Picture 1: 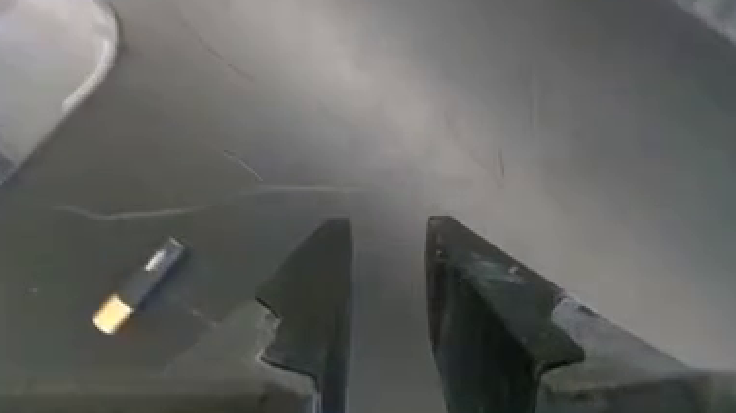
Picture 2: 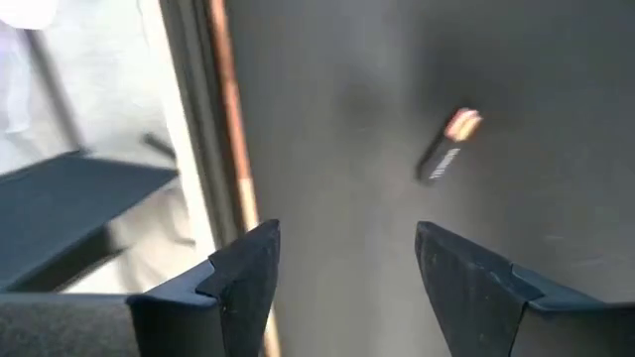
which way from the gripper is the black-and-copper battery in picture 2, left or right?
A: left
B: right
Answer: B: right
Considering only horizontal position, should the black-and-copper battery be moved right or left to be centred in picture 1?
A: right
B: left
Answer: A: right
